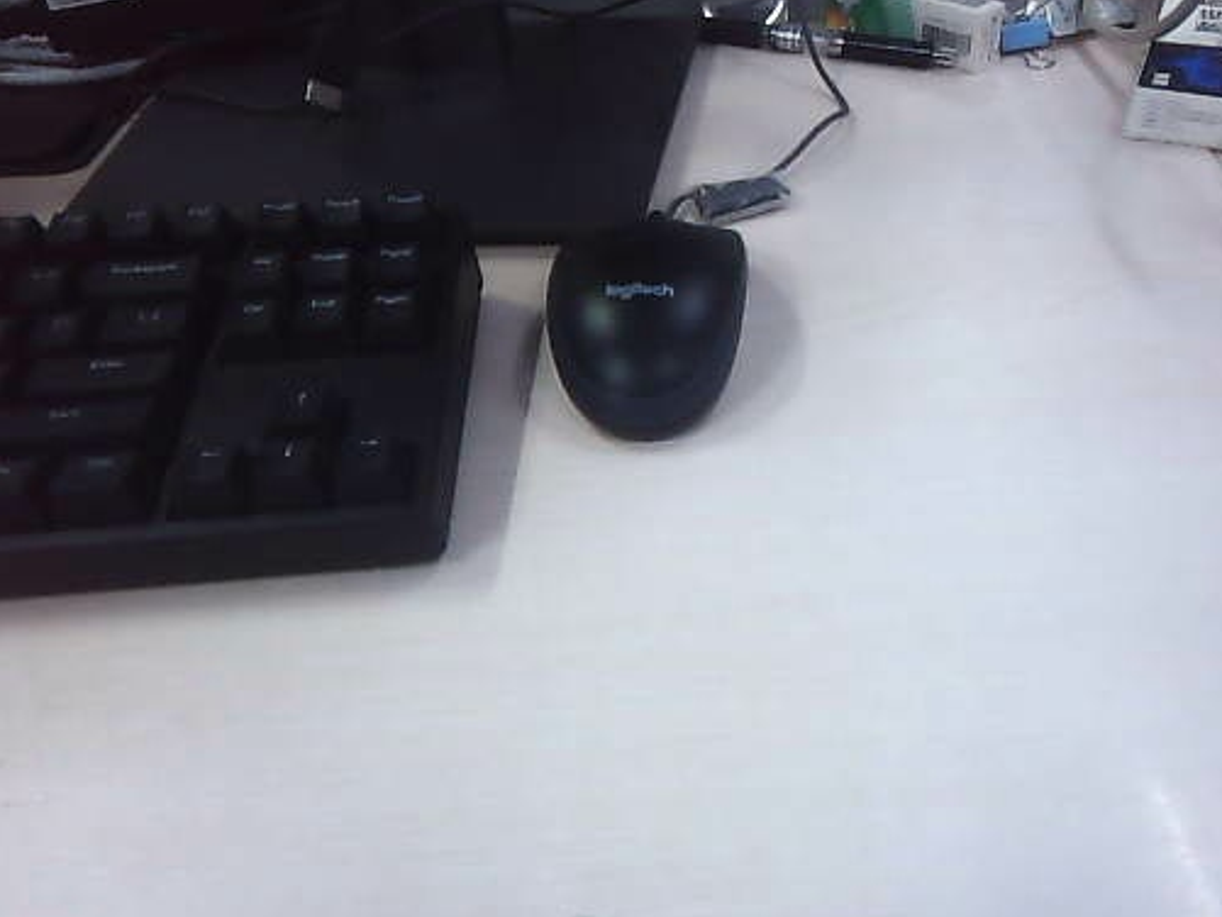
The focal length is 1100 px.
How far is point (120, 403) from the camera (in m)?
0.284
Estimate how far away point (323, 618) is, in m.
0.273
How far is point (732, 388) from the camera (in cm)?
34.0
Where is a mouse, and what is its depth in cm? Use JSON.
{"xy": [647, 325], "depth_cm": 31.3}
